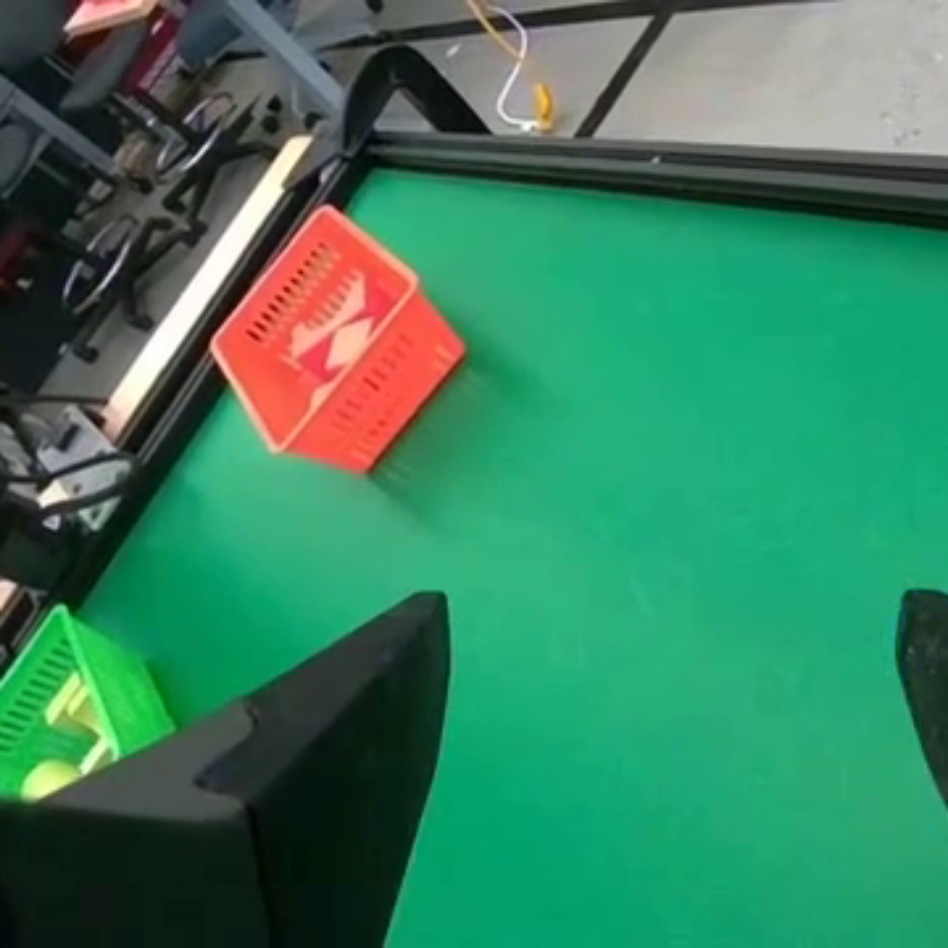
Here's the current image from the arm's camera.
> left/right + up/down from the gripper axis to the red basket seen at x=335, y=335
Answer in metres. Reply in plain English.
To center the red basket seen at x=335, y=335 on the tool axis, the gripper moves 0.153 metres to the left and 0.037 metres down.
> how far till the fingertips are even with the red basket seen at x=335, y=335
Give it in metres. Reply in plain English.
The forward distance from the fingertips along the gripper's axis to the red basket seen at x=335, y=335 is 0.379 metres.
